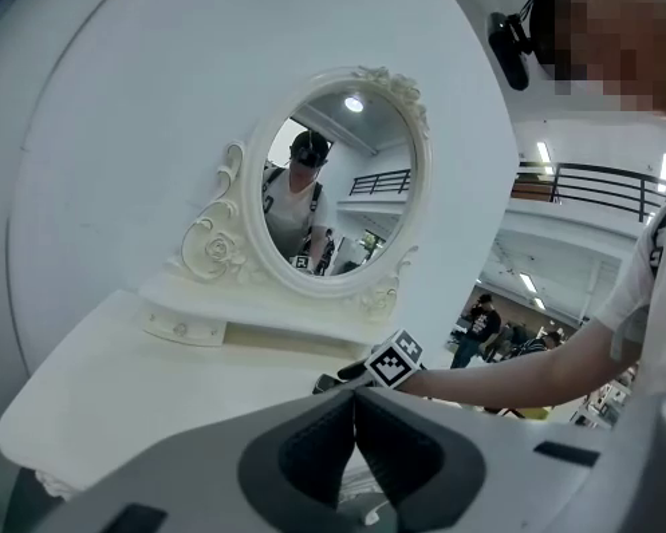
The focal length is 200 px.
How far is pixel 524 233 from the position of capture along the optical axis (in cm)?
208.3

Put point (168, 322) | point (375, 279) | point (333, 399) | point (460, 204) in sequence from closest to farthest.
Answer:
point (333, 399) < point (168, 322) < point (375, 279) < point (460, 204)

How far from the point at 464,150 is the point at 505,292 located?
4.842 meters

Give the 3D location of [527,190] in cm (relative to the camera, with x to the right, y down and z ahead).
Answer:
(291.6, -126.2, 223.8)

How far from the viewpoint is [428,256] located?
2.355 ft

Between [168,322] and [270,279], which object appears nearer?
[168,322]

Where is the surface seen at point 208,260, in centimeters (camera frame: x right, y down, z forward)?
(-28.6, -1.8, 43.5)

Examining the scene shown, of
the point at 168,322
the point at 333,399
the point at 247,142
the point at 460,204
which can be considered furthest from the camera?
the point at 460,204

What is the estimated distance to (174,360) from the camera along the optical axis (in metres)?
0.299

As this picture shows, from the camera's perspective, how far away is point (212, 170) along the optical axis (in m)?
0.426

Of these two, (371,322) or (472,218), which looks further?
(472,218)

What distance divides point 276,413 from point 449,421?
0.069 meters

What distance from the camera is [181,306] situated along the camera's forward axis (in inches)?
12.93

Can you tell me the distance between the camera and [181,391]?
24.9 cm

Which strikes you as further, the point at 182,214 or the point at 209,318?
the point at 182,214

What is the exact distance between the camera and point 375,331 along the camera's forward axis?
64.4cm

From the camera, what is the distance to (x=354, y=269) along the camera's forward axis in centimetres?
62.9

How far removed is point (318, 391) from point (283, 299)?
10.10 inches

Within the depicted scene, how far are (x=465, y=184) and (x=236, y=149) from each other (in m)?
0.817

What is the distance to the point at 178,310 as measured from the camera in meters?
0.321

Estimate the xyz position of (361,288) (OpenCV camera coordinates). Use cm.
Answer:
(8.8, 6.9, 62.4)

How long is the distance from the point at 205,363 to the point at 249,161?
427 millimetres

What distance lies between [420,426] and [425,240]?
0.723m
